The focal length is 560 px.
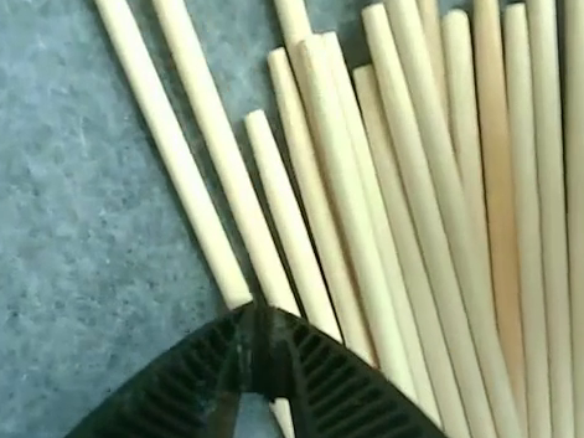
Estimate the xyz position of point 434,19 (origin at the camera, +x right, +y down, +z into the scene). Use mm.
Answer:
(29, -41, 115)

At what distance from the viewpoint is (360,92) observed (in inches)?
4.66

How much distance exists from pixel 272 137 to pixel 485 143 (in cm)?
4.6

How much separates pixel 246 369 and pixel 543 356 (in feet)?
0.229

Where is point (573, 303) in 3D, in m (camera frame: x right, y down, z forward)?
(0.065, 0.020, 0.129)

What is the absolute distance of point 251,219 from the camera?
4.73 inches

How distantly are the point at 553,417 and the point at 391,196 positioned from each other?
0.068 metres

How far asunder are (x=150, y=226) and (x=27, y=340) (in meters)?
0.037

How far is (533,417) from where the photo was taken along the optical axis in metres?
0.132

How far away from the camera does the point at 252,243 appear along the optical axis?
0.399 feet

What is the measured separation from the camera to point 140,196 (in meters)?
0.119

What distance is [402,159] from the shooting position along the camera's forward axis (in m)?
0.118

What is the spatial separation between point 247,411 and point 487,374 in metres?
0.056

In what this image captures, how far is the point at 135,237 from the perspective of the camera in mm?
121

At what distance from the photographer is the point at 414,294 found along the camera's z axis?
125 mm

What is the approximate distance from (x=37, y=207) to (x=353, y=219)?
66 mm

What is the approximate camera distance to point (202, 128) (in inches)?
4.56

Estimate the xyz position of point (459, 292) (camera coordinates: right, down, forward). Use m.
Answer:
(0.038, 0.016, 0.125)
